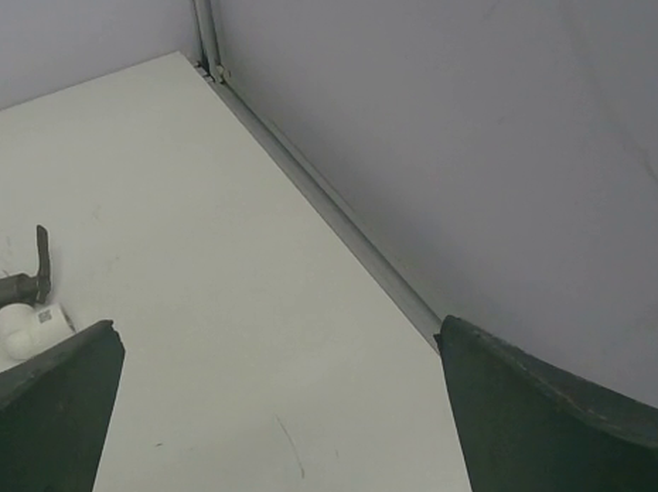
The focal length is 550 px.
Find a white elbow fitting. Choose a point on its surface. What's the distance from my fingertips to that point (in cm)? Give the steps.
Where the fingertips would meet: at (279, 329), depth ≈ 14.9 cm
White elbow fitting: at (30, 331), depth ≈ 43.4 cm
Ahead = object depth − fingertip depth = 43.4 − 14.9 = 28.5 cm
Right of the fingertips ≈ -19.9 cm
Down from the fingertips ≈ 3.6 cm
Distance = √(ahead² + right² + down²) = √(28.5² + (-19.9)² + 3.6²) = 34.9 cm
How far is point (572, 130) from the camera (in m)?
0.311
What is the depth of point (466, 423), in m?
0.128
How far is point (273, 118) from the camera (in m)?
0.685
